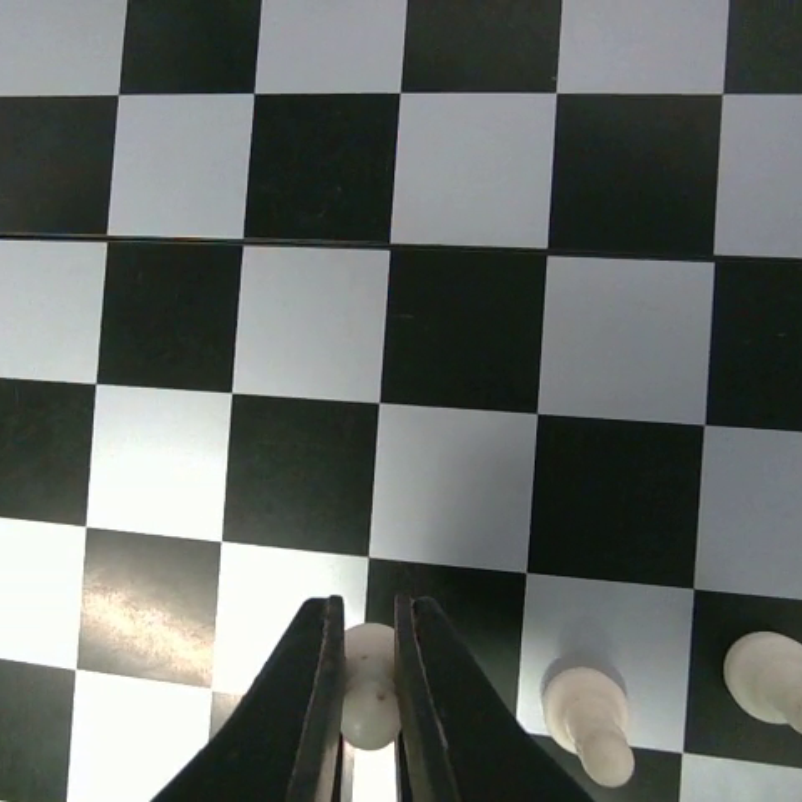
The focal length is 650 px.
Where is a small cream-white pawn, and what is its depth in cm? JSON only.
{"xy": [370, 705], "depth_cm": 9.0}
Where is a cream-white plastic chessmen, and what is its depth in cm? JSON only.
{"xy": [774, 677], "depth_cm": 11.2}
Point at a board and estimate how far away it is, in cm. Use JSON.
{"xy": [485, 308], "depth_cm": 13.2}
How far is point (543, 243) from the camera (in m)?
0.130
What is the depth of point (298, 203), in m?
0.138
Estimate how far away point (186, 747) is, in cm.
13.9
